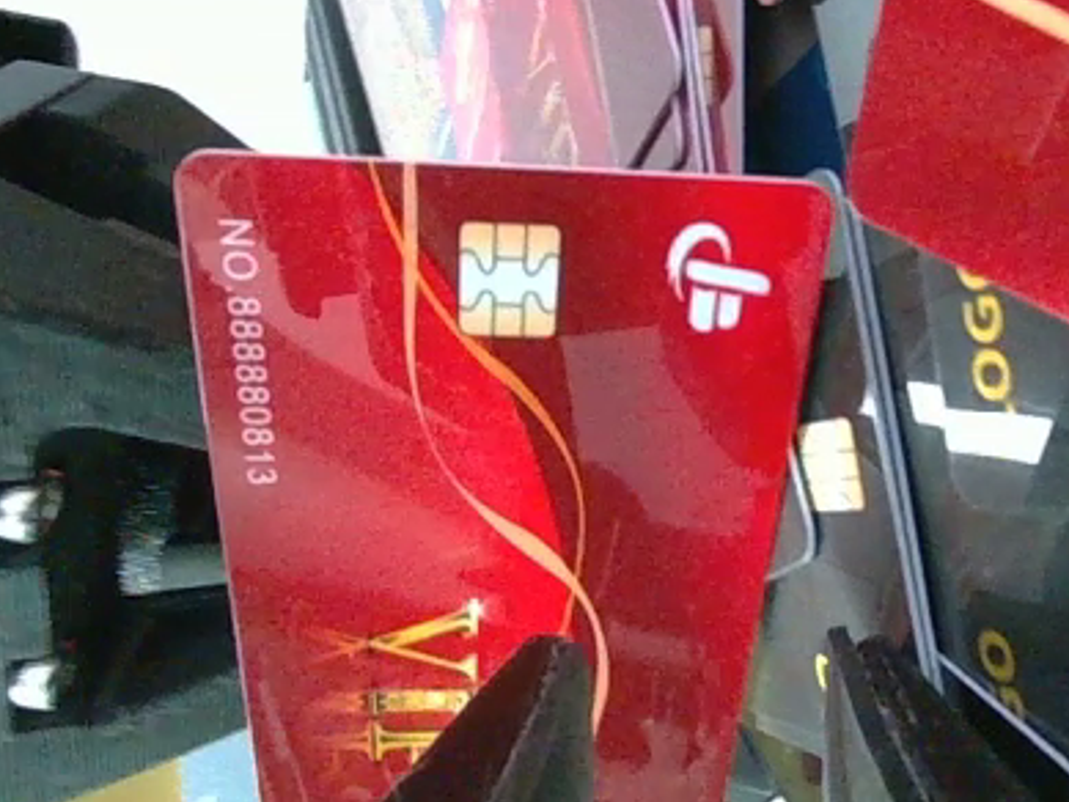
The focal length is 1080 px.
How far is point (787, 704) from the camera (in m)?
0.113
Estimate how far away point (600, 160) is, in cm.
13.1
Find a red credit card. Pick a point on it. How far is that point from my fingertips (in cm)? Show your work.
Where the fingertips would meet: pixel (710, 699), depth ≈ 9.5 cm
Red credit card: pixel (487, 435), depth ≈ 9.3 cm
Ahead = object depth - fingertip depth = 9.3 - 9.5 = -0.2 cm
Right of the fingertips ≈ -1.9 cm
Down from the fingertips ≈ -2.4 cm
Total distance = sqrt(ahead^2 + right^2 + down^2) = sqrt((-0.2)^2 + (-1.9)^2 + (-2.4)^2) = 3.1 cm
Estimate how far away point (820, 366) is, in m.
0.099
